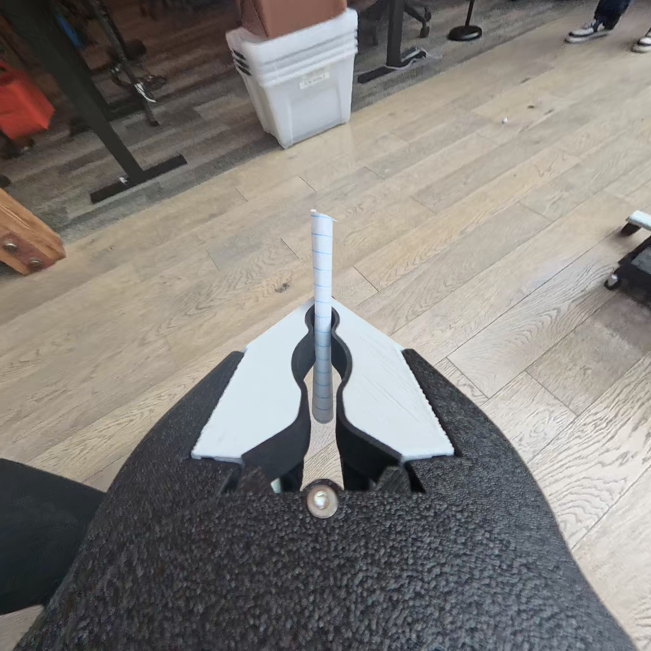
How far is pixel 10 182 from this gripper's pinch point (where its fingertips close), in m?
2.752

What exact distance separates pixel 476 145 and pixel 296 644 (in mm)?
1846

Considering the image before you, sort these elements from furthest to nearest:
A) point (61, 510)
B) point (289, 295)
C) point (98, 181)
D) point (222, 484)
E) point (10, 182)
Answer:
point (10, 182)
point (98, 181)
point (289, 295)
point (61, 510)
point (222, 484)

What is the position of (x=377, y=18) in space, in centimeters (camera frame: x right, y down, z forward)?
(46.3, -271.2, 241.5)

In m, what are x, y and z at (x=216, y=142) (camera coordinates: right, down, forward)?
(-0.689, -1.159, 1.727)

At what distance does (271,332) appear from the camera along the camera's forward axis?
106mm

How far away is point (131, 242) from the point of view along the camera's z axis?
1.320 meters

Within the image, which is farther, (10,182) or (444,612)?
(10,182)

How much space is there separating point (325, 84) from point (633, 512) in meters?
1.997

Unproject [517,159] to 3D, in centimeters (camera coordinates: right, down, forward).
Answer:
(92.5, -80.3, 131.8)

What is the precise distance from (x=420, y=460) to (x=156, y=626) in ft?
0.174

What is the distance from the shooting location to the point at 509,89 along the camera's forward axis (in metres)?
1.646

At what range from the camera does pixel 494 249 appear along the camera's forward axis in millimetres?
1063

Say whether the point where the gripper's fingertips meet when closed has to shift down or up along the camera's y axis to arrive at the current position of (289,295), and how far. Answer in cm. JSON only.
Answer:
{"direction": "up", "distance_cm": 10.1}

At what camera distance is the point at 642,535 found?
62.1cm

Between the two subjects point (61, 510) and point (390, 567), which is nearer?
point (390, 567)

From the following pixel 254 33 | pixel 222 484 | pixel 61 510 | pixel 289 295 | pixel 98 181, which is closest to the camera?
pixel 222 484

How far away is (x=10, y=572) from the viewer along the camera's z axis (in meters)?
0.361

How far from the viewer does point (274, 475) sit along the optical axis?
7.2 cm

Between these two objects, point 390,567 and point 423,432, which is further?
point 423,432

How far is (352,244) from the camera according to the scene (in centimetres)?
115.6

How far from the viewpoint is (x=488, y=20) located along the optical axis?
2.253 m

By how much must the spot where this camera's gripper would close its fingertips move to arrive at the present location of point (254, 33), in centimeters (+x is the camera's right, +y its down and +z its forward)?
(-32.4, -132.2, 109.7)

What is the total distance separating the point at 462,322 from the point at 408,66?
212.2 cm

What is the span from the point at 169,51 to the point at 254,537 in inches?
166.02

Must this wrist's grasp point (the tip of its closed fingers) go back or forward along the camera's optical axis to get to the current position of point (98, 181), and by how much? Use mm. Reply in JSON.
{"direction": "forward", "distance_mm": 1498}

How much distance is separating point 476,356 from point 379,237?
0.611 metres
